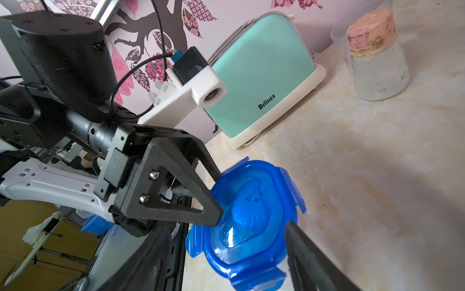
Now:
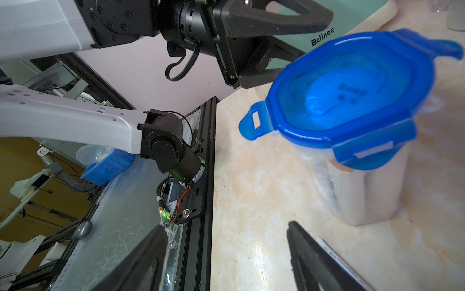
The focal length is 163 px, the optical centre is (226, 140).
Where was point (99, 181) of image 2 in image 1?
[98, 231]
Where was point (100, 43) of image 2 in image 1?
moved
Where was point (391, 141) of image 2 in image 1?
moved
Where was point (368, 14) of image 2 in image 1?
[301, 80]
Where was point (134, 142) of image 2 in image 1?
[107, 218]
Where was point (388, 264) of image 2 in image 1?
out of view
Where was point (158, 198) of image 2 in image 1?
hidden
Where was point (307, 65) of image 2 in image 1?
moved
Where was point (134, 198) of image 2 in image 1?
[126, 252]
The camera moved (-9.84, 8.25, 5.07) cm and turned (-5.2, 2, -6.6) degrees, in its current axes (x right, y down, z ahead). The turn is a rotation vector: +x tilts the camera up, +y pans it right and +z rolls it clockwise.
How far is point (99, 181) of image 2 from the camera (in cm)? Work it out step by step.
Match in image 1: (98, 231)
Lens distortion: small, but non-square pixels can throw off triangulation
Depth ≈ 67.6 cm
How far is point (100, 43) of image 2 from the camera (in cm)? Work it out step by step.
Match in image 1: it moved, so can't triangulate
Depth ≈ 19.2 cm
